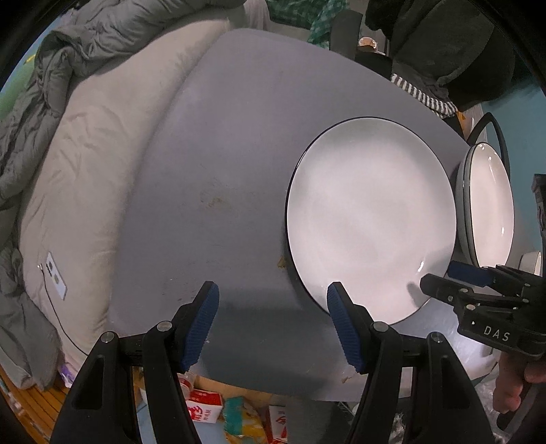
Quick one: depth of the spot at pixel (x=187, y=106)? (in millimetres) That's 164 millimetres.
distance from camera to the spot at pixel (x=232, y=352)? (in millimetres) I'd estimate 174 millimetres.
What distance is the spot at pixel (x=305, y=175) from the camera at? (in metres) Somewhere near 0.148 metres.
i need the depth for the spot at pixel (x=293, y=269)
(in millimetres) Roughly 176 millimetres from the viewpoint.
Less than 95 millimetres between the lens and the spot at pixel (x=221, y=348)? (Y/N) N.
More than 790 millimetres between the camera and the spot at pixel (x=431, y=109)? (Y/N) N.
